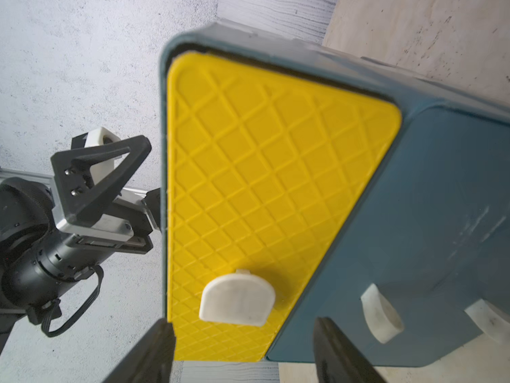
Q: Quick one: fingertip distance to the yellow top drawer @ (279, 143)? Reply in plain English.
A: My estimate: 68 mm.
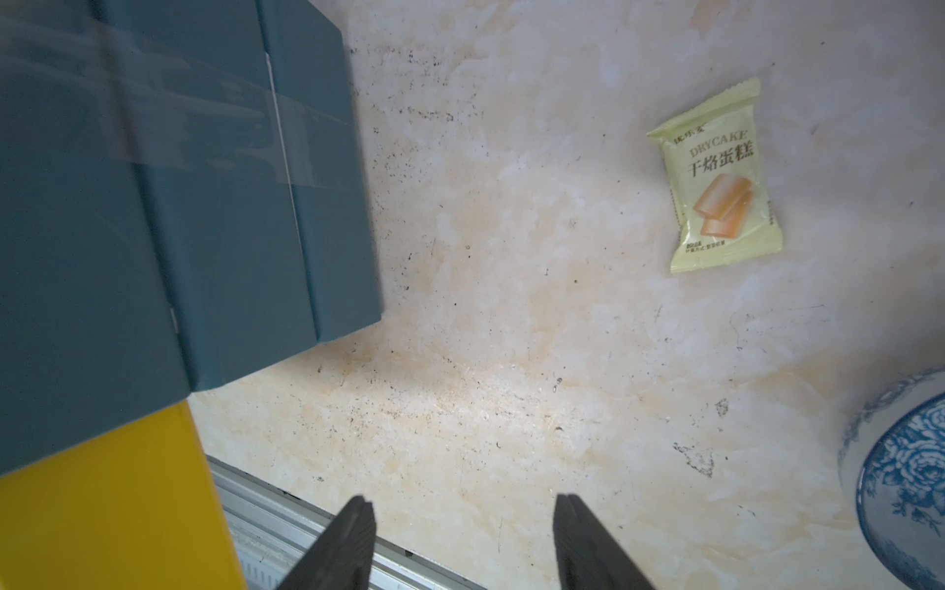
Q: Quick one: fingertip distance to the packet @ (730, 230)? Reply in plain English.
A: My estimate: 190 mm.
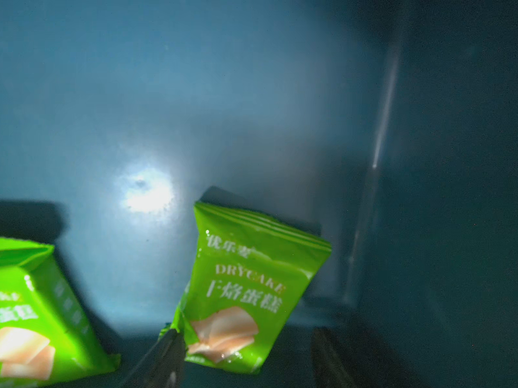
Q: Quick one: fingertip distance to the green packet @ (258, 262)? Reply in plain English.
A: My estimate: 30 mm.
